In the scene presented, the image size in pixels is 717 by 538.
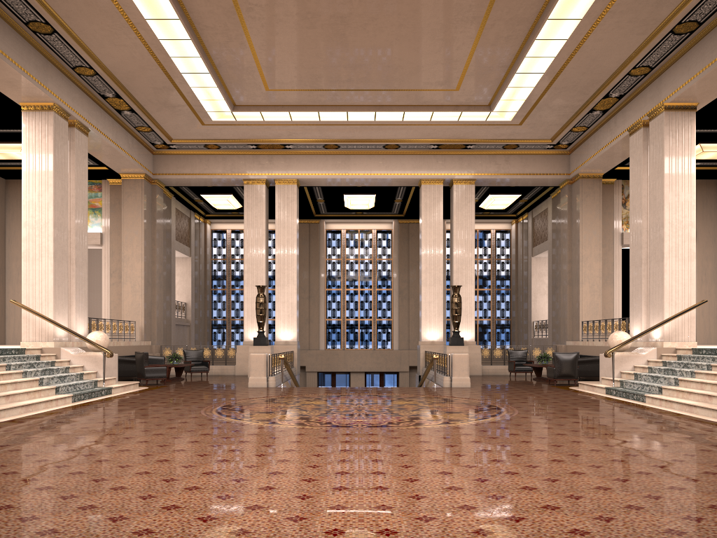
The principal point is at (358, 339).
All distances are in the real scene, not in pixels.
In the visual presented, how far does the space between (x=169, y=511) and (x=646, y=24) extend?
12.8 m

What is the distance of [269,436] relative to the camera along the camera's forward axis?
7302 mm

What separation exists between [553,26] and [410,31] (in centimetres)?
282

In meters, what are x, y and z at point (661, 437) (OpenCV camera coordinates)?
(3.53, 1.14, 7.19)

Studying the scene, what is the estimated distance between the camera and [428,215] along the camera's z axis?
2007cm

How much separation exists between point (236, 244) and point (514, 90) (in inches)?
607

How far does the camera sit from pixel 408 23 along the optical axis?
1229 cm

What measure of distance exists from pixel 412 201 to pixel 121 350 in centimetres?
1186

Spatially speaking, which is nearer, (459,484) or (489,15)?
(459,484)

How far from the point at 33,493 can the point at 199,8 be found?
10351 millimetres

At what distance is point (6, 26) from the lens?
1162 cm

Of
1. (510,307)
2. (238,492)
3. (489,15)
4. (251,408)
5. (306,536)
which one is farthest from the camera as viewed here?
(510,307)

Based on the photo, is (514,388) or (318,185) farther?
(318,185)

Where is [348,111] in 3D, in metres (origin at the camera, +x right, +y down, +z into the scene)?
(-0.27, -6.18, 16.67)

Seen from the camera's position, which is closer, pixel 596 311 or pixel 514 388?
pixel 514 388

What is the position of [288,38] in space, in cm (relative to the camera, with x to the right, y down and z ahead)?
(-147, -630, 1292)

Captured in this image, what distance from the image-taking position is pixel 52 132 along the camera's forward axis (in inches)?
536

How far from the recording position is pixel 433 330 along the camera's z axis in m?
20.1

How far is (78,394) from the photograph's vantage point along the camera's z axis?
1139cm

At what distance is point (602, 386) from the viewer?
43.0ft

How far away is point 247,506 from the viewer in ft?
13.8

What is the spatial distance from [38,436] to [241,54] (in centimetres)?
984

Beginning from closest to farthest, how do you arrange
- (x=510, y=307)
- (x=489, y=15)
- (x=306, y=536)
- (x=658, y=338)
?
(x=306, y=536) < (x=489, y=15) < (x=658, y=338) < (x=510, y=307)
